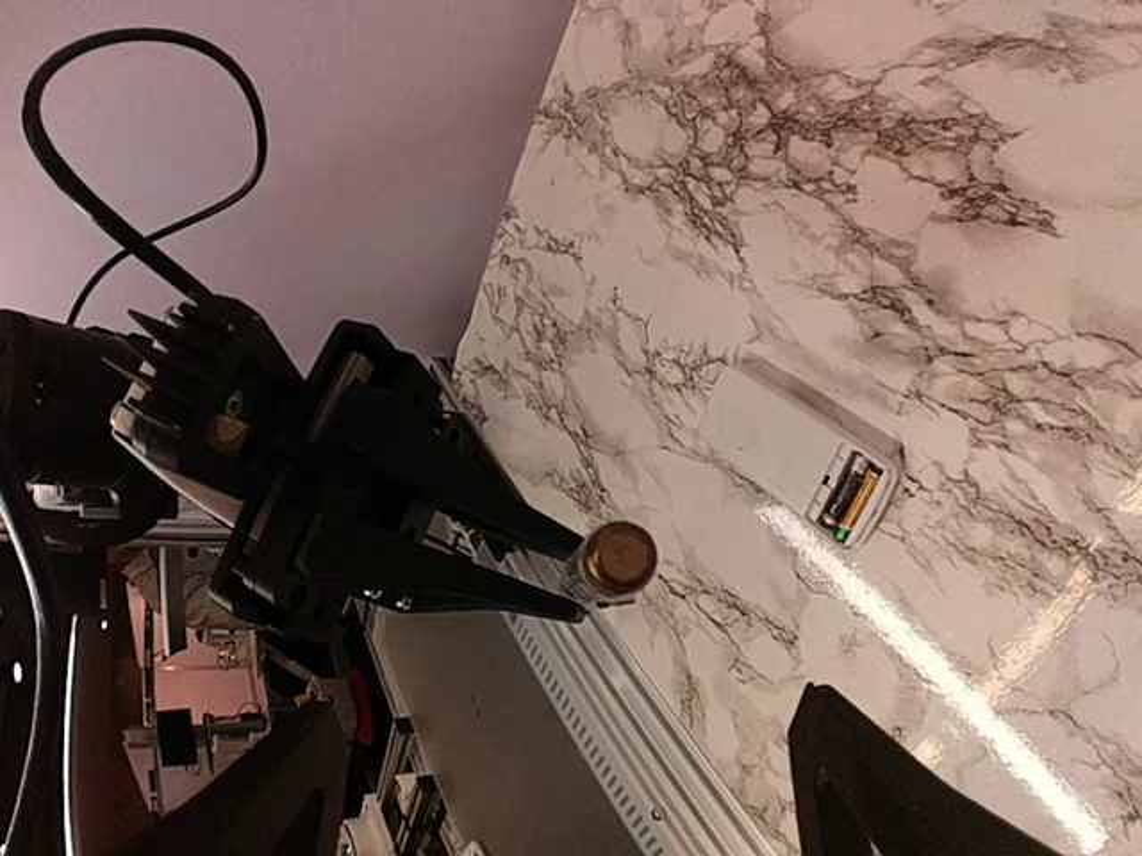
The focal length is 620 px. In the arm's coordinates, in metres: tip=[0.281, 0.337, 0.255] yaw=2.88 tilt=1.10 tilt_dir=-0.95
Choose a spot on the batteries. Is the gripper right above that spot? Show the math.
Batteries: pixel (852, 496)
Going straight down, the gripper lands at: (1003, 572)
Offset right in the image ~ -0.080 m
Offset up in the image ~ 0.041 m
Image right, in the arm's axes = (cos(yaw), sin(yaw)) = (cos(2.88), sin(2.88)) = (-0.966, 0.259)
Image up, in the arm's axes = (-sin(yaw), cos(yaw)) = (-0.259, -0.966)
Move = offset right * image right + offset up * image up = -0.080 * (-0.966, 0.259) + 0.041 * (-0.259, -0.966) = (0.067, -0.060) m
Goal = tip + move = (0.281, 0.337) + (0.067, -0.060) = (0.348, 0.277) m
Distance to move = sqrt(0.067**2 + (-0.060)**2) = 0.090 m
Lined up (within 0.02 m)? 0.090 >= 0.02, so no
